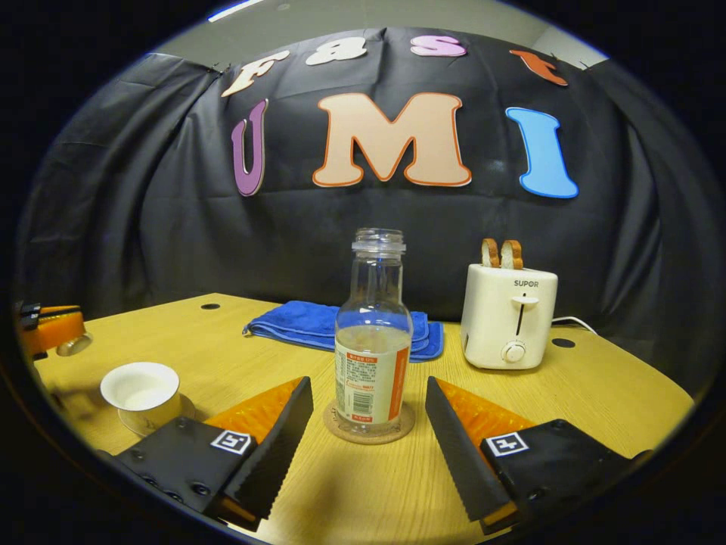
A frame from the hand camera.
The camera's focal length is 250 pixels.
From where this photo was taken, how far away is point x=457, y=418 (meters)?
0.08
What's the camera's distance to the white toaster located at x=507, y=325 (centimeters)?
27
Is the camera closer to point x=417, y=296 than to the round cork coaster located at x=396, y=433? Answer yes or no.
no
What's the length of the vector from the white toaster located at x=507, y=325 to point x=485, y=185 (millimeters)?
364
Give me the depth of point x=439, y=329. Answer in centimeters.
45
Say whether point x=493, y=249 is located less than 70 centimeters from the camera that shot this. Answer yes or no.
yes
